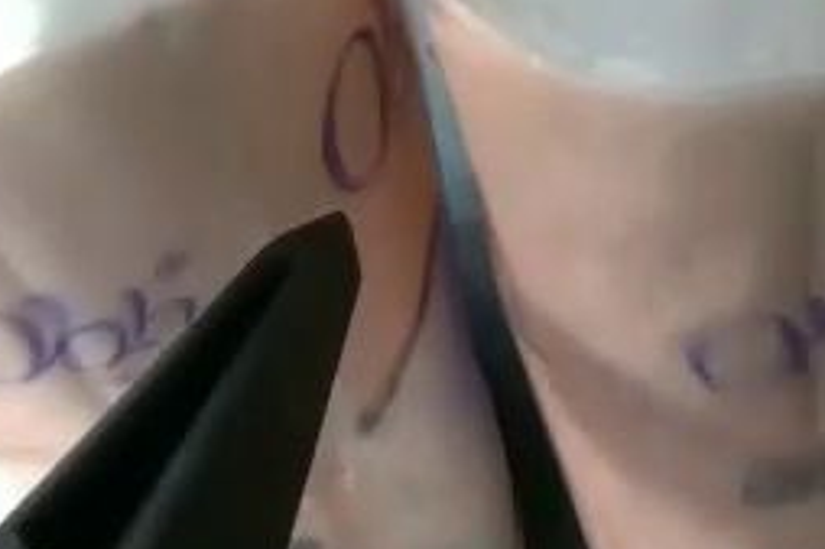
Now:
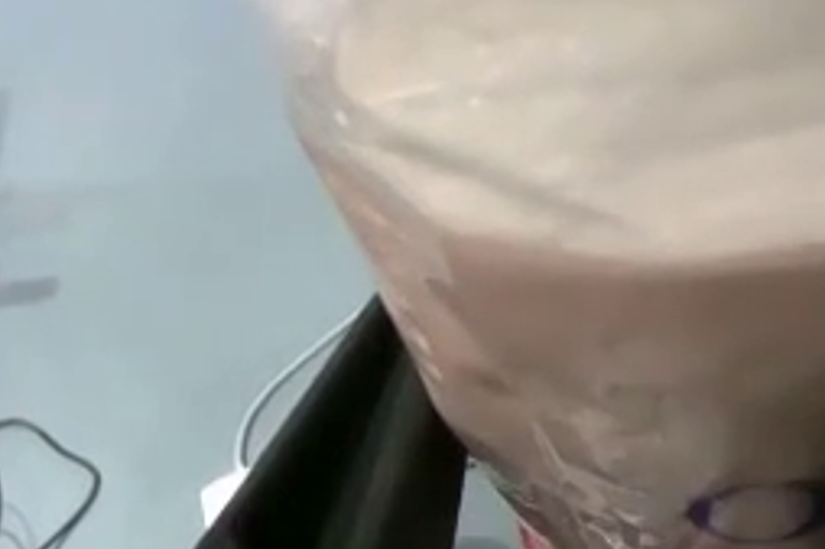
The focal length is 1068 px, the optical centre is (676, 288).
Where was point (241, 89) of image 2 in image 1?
hidden
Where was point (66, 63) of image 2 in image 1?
out of view
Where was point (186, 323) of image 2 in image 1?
hidden
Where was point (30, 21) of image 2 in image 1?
out of view
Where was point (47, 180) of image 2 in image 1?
out of view
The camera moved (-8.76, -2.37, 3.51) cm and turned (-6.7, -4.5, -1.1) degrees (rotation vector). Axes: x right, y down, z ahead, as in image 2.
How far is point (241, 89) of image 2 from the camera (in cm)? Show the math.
Match in image 1: hidden, so can't triangulate
Estimated depth: about 160.3 cm
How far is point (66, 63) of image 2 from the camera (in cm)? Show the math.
Match in image 1: out of view, so can't triangulate
Estimated depth: about 168.4 cm
